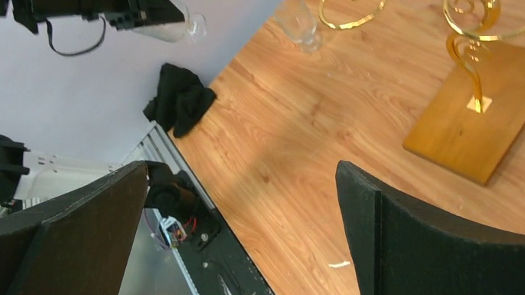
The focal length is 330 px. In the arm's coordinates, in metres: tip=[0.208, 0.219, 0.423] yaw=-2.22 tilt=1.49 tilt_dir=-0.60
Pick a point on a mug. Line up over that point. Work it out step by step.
Mug: at (181, 27)
Where the gripper would land: (405, 290)
Gap right in the image ≈ -0.194 m
Gap up in the image ≈ 0.347 m
Image right, in the arm's axes = (cos(yaw), sin(yaw)) = (cos(-2.22), sin(-2.22)) = (-0.605, -0.797)
Image up, in the arm's axes = (-sin(yaw), cos(yaw)) = (0.797, -0.605)
Move = gap right · image right + gap up · image up = -0.194 · (-0.605, -0.797) + 0.347 · (0.797, -0.605) = (0.394, -0.055) m
Target = tip + move = (0.208, 0.219) + (0.394, -0.055) = (0.602, 0.164) m
Distance to move = √(0.394² + (-0.055)²) = 0.398 m
Already lined up (within 0.02 m)? 0.398 ≥ 0.02, so no
